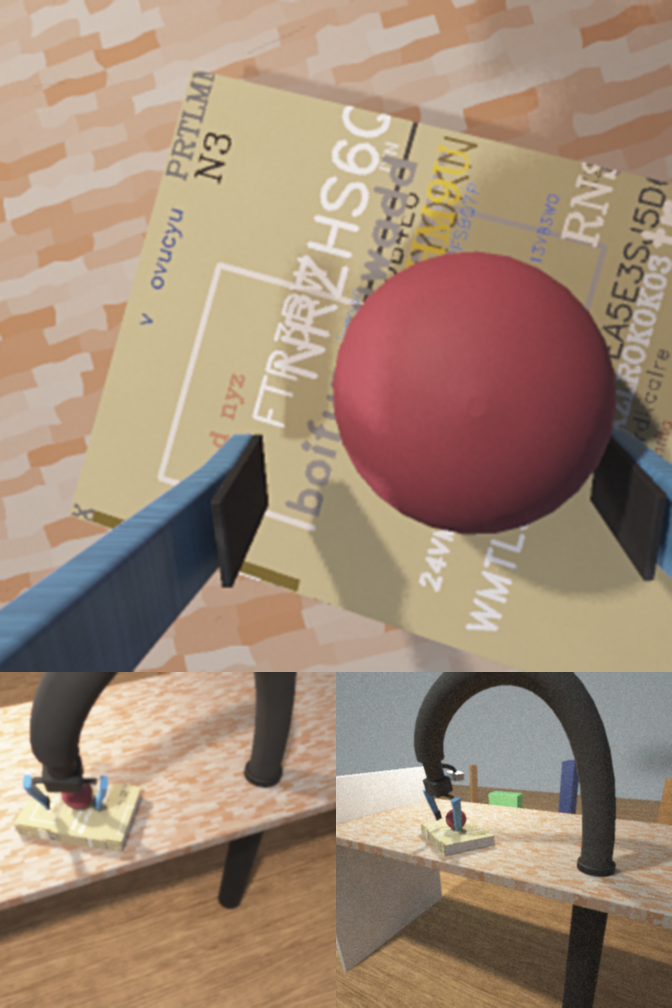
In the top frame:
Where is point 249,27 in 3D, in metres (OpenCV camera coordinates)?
(-0.033, -0.126, 0.198)

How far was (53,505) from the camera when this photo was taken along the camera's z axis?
0.216 meters

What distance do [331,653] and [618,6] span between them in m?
0.274

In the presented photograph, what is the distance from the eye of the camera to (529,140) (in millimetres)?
170

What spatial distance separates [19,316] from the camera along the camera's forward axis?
8.73 inches

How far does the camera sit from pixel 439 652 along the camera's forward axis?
0.576ft

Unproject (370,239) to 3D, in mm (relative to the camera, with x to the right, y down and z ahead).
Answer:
(13, -31, 152)

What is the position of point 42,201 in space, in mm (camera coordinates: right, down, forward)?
(-120, -57, 220)

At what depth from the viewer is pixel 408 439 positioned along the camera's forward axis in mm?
85

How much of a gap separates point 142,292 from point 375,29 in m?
0.135

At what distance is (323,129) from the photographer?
15.7cm

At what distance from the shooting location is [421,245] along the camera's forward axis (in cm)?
14.8

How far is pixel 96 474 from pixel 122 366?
0.125 feet

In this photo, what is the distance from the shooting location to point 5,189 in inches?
8.84

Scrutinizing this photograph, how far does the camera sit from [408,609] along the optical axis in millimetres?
147
